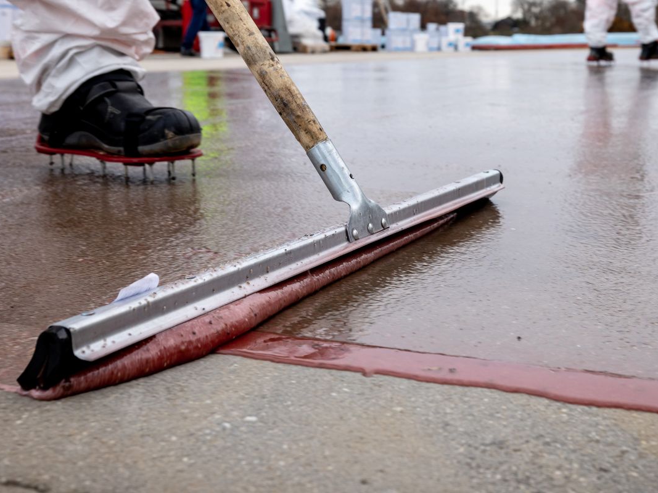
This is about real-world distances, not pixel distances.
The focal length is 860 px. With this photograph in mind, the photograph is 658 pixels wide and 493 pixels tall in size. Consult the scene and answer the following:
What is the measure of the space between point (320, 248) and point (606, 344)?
23.1 inches

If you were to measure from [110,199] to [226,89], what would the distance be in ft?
14.7

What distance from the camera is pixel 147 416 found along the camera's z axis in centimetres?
120

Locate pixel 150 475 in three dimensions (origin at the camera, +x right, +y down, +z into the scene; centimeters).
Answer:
(-22, 28, 105)

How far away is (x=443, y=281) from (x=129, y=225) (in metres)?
0.90

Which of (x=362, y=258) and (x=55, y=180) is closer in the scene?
(x=362, y=258)

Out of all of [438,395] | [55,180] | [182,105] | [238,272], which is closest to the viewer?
[438,395]

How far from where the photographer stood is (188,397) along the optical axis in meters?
1.26

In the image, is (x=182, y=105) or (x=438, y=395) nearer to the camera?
(x=438, y=395)

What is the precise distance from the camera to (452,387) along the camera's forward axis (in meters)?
1.30

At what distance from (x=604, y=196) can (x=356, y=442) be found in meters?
1.80

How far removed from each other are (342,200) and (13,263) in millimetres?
743

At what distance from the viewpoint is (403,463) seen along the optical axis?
1.09 m

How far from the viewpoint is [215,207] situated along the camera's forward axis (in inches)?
97.9

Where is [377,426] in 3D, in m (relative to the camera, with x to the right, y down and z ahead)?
(0.07, 0.25, 1.18)

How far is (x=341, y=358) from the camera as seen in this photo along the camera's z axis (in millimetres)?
1402

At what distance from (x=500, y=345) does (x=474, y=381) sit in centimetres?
18

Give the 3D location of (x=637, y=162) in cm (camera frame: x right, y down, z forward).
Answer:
(120, -33, 333)

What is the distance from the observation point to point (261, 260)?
1.59m

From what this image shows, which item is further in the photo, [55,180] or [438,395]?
[55,180]

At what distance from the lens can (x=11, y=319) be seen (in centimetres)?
158

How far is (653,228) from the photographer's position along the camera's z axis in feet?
7.49

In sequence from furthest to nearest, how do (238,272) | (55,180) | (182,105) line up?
(182,105) > (55,180) > (238,272)
